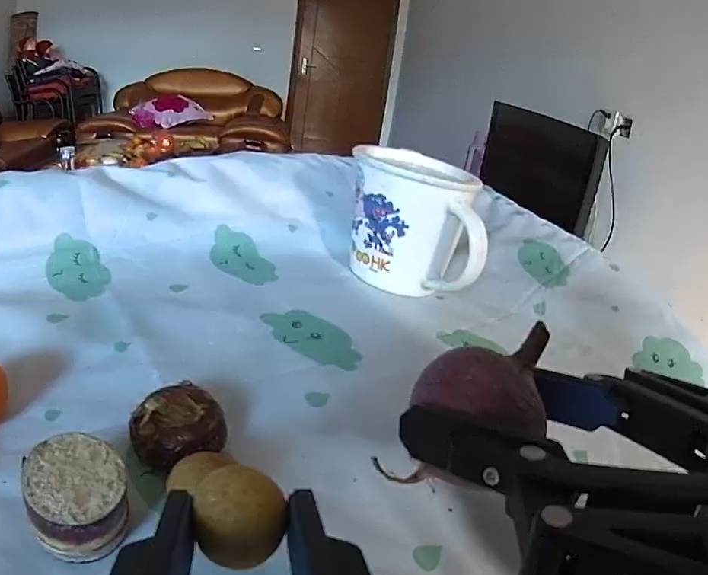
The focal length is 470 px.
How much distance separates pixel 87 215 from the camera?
11.77 inches

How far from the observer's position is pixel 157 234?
1.058ft

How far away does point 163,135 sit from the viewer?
2.01 meters

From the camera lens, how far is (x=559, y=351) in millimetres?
327

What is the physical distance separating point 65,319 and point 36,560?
15.5 cm

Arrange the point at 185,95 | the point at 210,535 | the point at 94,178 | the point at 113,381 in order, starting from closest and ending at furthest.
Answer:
the point at 210,535 < the point at 113,381 < the point at 94,178 < the point at 185,95

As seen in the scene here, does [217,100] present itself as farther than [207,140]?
Yes

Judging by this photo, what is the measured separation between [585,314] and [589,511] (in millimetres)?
306

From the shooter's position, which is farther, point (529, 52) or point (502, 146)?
point (529, 52)

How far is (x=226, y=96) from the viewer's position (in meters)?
3.40

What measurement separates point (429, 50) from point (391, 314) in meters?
3.68

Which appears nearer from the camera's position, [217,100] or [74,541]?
[74,541]

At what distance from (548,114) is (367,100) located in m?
2.51

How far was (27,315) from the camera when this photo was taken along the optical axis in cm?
22.3

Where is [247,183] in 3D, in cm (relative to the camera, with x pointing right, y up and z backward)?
(-8.5, 8.9, -38.0)

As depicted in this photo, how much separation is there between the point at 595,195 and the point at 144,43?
12.455 ft

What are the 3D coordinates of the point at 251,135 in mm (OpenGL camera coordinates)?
(-666, 1102, -3147)

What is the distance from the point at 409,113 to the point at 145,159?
2634mm

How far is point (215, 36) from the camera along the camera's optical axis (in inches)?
141.14

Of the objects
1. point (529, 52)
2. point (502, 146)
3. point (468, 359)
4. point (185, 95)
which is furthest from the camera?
point (185, 95)

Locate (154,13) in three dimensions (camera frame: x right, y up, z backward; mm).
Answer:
(-1524, 2546, -3366)

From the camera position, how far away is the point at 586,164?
129.1 centimetres

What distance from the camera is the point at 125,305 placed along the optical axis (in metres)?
0.26
